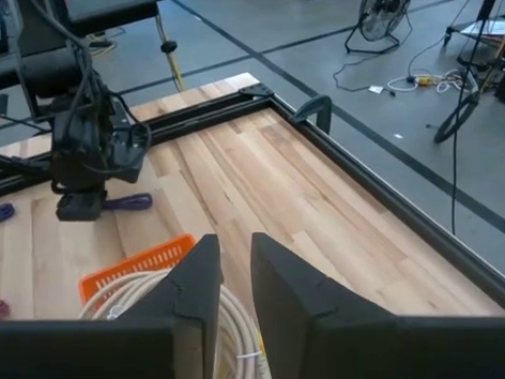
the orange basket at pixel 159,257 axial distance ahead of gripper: 12.1 inches
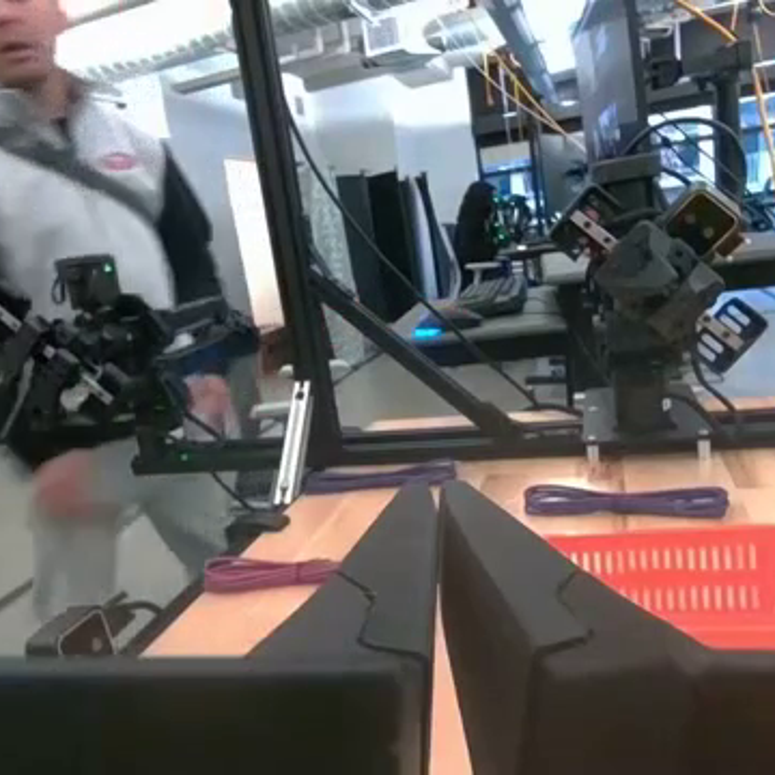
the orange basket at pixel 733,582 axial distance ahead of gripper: 10.3 inches
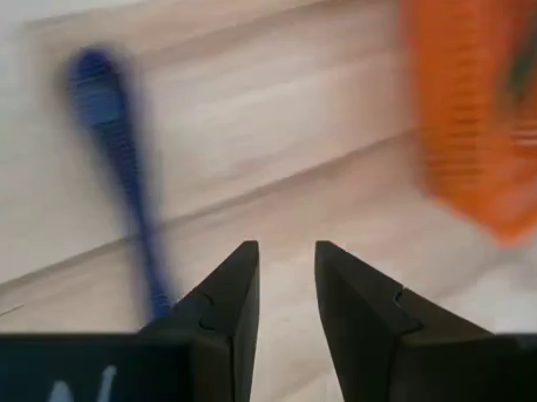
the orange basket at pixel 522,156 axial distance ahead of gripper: 6.1 inches
